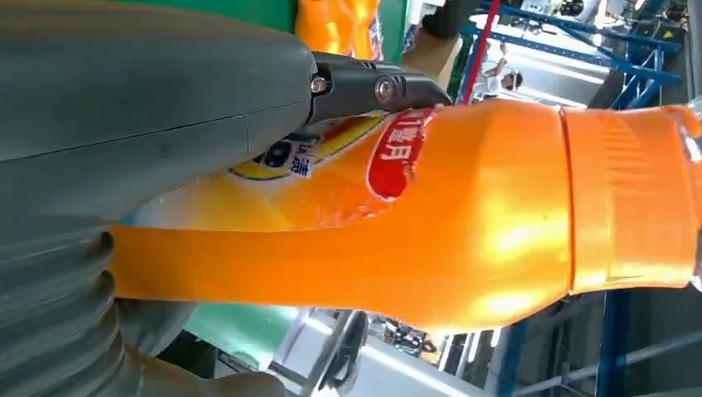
1. In this picture, how far from the camera is point 314,43? A rough figure will do. Say it as you would aloud.
forty-three centimetres
